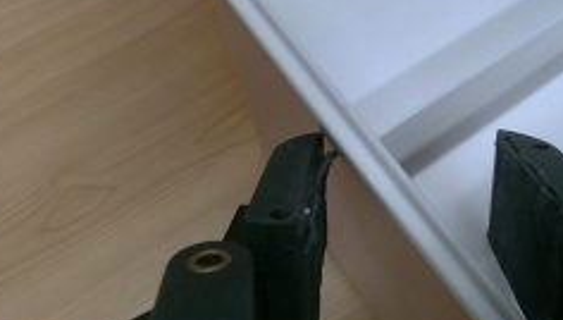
Measured from the camera, the farther of the spot at (22, 292) and the spot at (108, 87) is the spot at (108, 87).
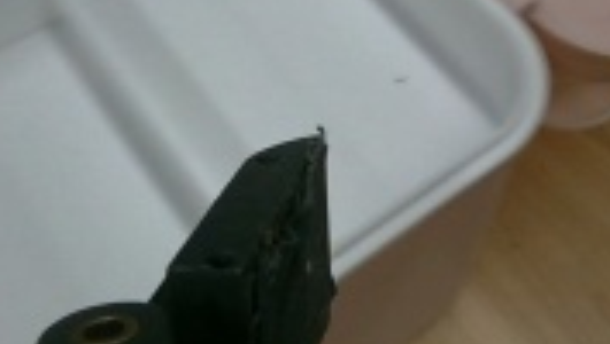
Measured from the camera, the farther of the spot at (463, 311) and the spot at (387, 15) is the spot at (463, 311).
